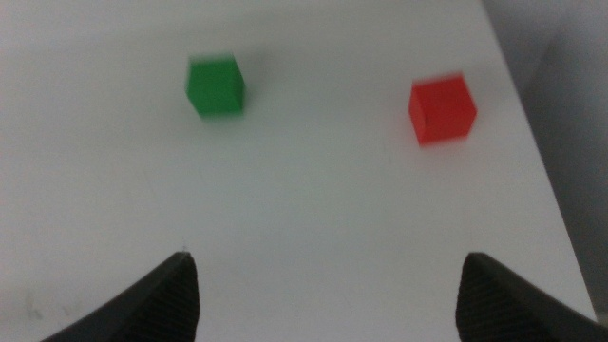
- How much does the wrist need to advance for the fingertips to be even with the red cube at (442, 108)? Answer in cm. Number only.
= 33
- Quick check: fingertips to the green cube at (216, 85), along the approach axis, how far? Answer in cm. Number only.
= 39
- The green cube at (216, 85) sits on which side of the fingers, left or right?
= left
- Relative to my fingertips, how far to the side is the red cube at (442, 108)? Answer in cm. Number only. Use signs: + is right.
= +13
